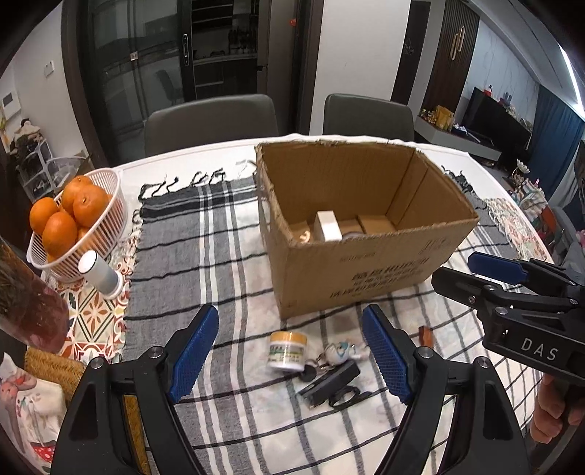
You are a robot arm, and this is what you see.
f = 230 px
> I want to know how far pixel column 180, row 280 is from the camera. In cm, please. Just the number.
28.7
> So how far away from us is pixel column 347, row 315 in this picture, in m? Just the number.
0.275
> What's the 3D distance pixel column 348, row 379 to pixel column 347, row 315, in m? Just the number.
0.089
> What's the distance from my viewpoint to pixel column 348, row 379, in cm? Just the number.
20.4
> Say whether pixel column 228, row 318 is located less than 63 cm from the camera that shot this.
yes
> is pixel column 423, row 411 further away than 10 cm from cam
no
